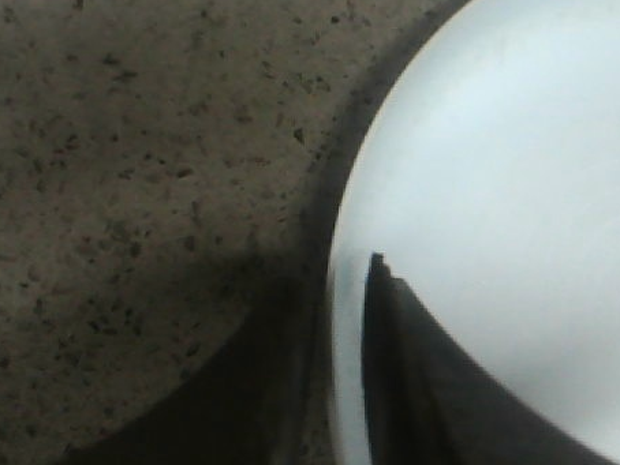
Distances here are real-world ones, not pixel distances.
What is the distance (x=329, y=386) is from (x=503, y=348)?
0.135 ft

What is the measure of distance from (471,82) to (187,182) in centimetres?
6.8

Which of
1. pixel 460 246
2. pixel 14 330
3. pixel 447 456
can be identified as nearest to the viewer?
pixel 447 456

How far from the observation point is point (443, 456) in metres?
0.077

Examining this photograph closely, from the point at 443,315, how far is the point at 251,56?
7.1 centimetres

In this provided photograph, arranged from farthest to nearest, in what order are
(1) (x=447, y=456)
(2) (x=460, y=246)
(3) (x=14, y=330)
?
1. (2) (x=460, y=246)
2. (3) (x=14, y=330)
3. (1) (x=447, y=456)

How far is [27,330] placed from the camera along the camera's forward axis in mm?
131

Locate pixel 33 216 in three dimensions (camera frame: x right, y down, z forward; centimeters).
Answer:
(-5.3, -0.3, 13.3)

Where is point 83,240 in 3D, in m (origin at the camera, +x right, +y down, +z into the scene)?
(-0.044, 0.001, 0.134)

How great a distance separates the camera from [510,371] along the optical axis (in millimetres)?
151

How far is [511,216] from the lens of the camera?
15.5 cm

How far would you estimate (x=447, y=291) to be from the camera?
15.0cm

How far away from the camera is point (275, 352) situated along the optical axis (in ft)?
0.314

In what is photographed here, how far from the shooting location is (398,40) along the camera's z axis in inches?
6.10

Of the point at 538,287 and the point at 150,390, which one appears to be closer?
the point at 150,390

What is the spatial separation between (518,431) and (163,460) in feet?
0.126

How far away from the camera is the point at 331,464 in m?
0.142

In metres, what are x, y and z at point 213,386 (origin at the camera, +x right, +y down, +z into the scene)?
(-0.012, 0.019, 0.086)

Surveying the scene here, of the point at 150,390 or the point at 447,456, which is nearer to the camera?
the point at 447,456

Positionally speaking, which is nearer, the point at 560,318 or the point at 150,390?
the point at 150,390

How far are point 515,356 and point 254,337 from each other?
2.97 inches

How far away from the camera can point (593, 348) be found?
0.156 m
